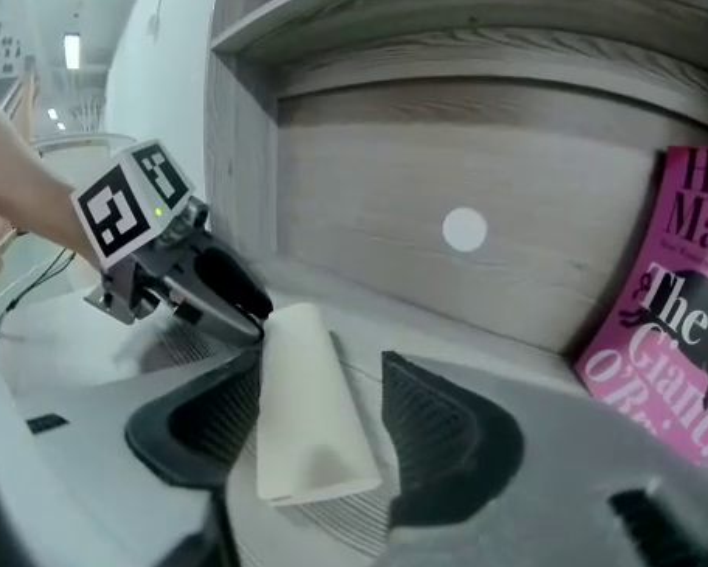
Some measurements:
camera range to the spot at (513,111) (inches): 7
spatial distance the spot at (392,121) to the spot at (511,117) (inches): 5
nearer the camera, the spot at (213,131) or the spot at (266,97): spot at (213,131)
